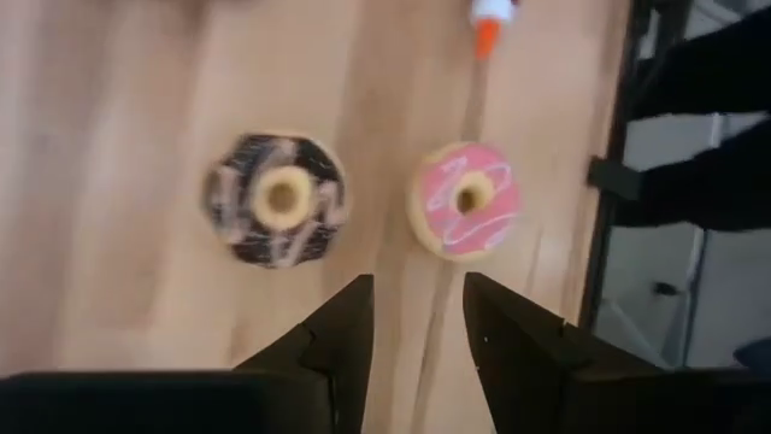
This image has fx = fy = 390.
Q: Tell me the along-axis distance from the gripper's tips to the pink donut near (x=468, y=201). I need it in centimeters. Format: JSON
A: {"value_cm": 16.1}
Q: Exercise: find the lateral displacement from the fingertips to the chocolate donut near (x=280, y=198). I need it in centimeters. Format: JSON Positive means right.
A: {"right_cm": -7.1}
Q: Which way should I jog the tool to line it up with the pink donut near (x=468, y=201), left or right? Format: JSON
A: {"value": "right"}
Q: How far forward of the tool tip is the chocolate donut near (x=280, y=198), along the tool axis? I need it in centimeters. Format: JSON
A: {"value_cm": 11.4}
